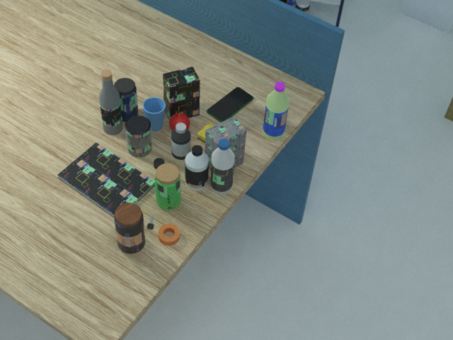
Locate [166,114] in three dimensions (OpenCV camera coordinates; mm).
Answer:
(-187, -174, 2228)

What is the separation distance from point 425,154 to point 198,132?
1407 mm

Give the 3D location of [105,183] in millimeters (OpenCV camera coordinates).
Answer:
(-347, 37, 2038)

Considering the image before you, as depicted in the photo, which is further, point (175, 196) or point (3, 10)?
point (3, 10)

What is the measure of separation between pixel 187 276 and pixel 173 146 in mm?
806

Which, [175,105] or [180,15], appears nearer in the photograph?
[175,105]

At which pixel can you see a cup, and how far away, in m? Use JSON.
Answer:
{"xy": [154, 112], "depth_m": 2.188}

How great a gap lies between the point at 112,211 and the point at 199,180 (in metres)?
0.257

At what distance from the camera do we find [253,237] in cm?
286.6

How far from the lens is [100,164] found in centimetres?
207.8

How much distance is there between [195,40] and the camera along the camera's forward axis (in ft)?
8.040

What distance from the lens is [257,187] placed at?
2910 millimetres

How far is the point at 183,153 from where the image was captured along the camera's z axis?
2099 mm

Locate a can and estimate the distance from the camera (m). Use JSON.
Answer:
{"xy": [139, 136], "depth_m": 2.041}

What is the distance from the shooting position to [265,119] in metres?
2.142

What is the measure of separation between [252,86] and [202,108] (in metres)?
0.192

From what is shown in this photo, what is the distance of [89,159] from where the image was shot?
82.20 inches

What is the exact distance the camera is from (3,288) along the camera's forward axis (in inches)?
72.12

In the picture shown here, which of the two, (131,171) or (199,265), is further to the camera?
(199,265)
